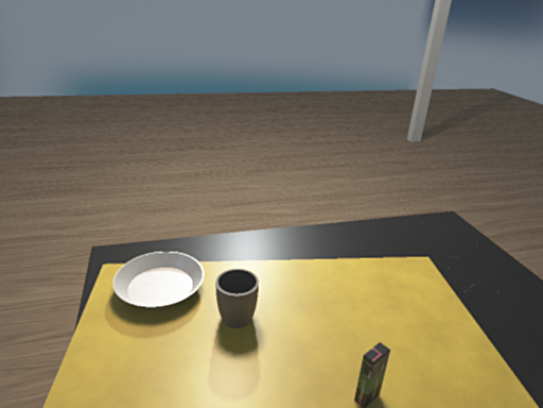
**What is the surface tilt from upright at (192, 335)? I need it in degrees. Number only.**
90

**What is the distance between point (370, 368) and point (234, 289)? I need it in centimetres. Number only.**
25.4

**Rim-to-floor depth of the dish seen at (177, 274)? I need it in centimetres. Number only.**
2.1

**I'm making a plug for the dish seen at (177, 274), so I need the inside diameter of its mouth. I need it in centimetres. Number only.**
14.4

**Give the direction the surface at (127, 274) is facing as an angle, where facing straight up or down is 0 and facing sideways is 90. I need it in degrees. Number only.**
47

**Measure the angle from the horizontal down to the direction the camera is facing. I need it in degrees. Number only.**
28

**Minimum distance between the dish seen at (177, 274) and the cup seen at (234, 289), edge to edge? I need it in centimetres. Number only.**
4.5

